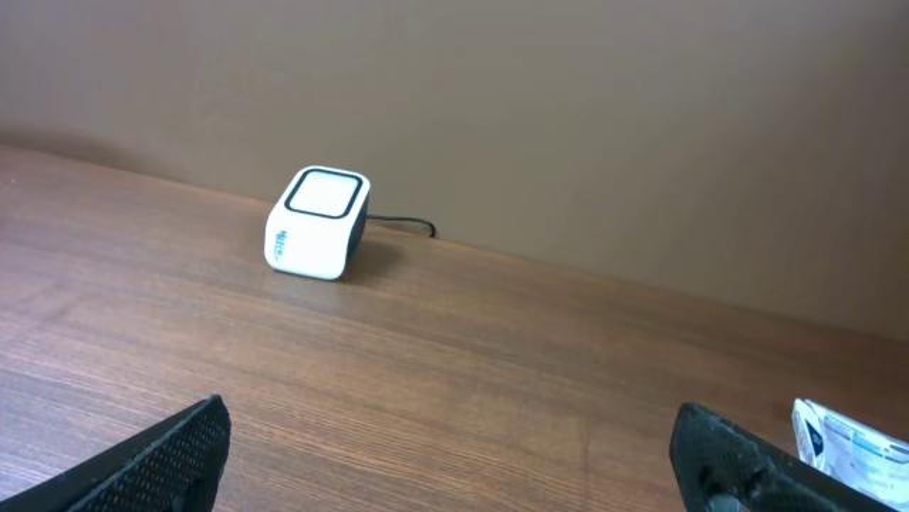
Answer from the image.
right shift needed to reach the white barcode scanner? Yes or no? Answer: no
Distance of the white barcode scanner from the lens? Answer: The estimated depth of the white barcode scanner from the camera is 0.483 metres.
